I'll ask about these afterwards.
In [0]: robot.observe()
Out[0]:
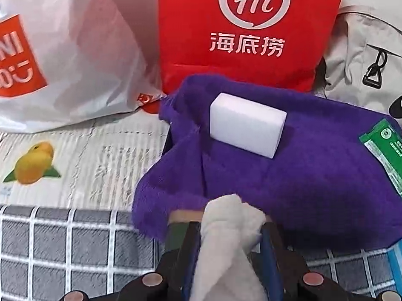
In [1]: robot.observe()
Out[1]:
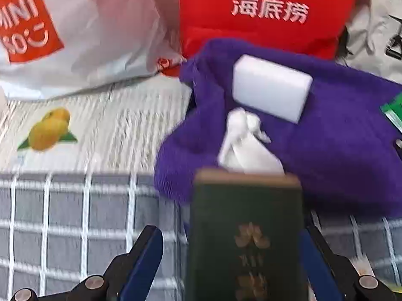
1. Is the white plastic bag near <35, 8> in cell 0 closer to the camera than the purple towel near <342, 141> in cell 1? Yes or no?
Yes
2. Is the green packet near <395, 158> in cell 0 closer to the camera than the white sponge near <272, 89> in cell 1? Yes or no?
No
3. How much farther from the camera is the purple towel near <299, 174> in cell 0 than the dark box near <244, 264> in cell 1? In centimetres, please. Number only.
15.0
